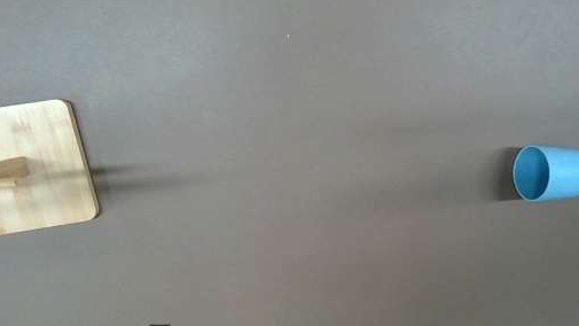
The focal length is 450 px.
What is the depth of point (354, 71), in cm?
59.7
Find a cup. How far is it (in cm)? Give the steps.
Position in the image: (548, 172)
Opposite edges: (560, 147), (560, 199)
Apparent size = 199 - 147 = 52 px
True size ≈ 7.1 cm
Distance = focal length * true size / apparent size = 450 * 7.1 / 52 = 61.4 cm
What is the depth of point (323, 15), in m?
0.577
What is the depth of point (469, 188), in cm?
65.3
